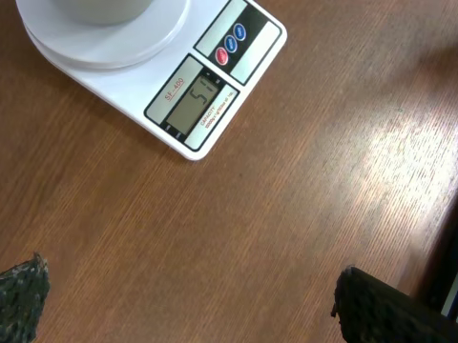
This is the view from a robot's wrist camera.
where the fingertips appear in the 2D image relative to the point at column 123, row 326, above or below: Above.
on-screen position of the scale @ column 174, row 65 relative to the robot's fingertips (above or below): Above.
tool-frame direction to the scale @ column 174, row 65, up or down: Up.
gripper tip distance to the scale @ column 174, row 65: 0.210 m.
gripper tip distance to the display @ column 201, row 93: 0.197 m.
